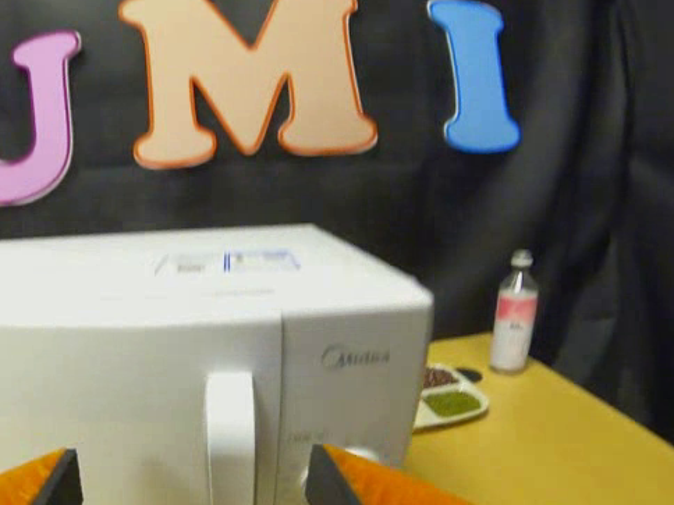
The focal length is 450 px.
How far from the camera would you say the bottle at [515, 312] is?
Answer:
It's about 59.4cm away.
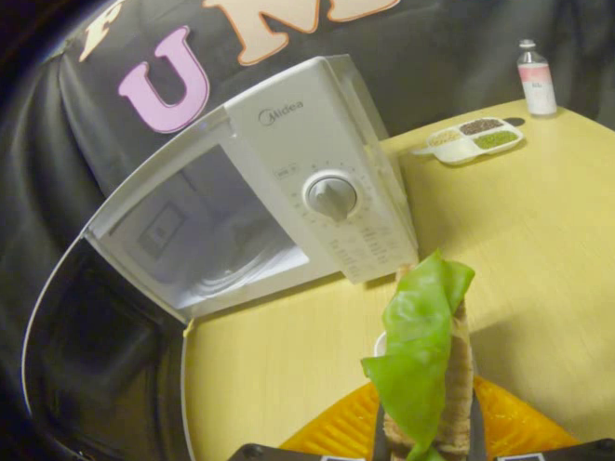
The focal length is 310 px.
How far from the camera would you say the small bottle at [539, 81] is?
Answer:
It's about 37.2cm away.
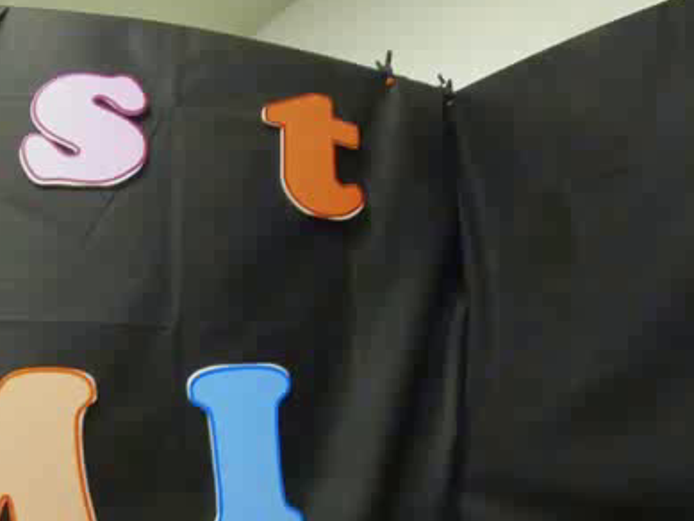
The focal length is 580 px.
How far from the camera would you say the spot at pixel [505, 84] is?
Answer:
It's about 109.2cm away.
